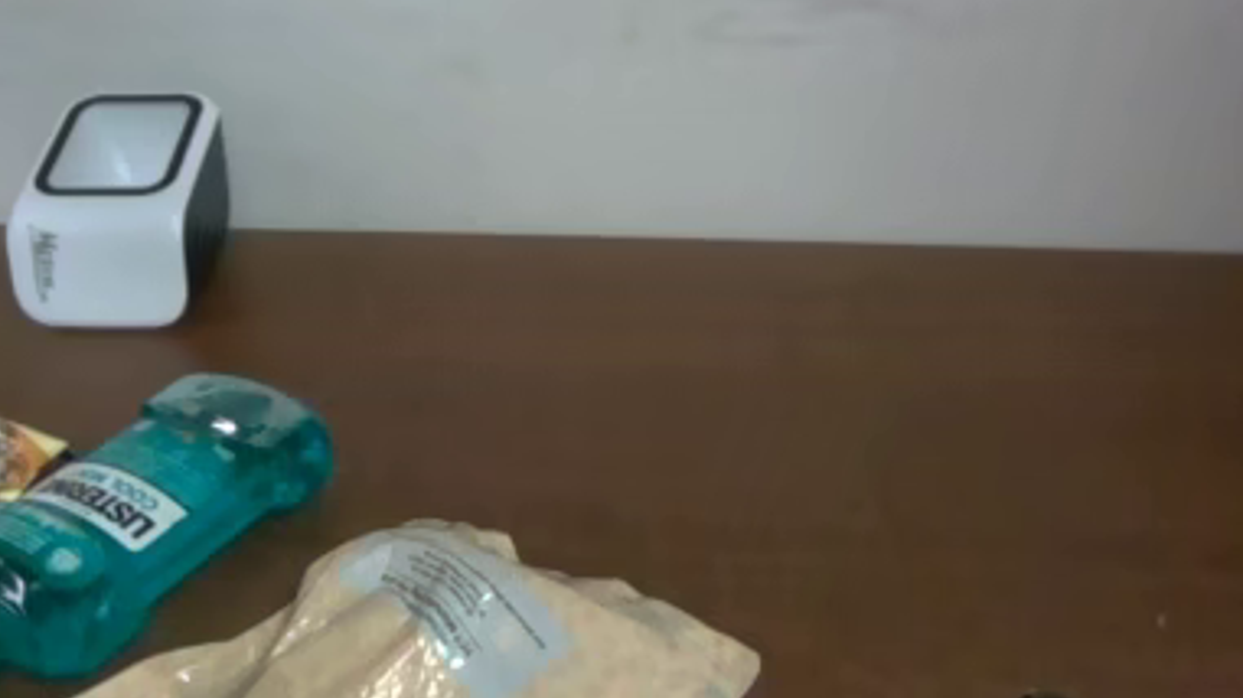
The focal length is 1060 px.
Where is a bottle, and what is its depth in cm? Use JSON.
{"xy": [50, 569], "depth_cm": 32.2}
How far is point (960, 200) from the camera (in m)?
0.59
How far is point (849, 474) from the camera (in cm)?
41.8
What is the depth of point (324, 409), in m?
0.47
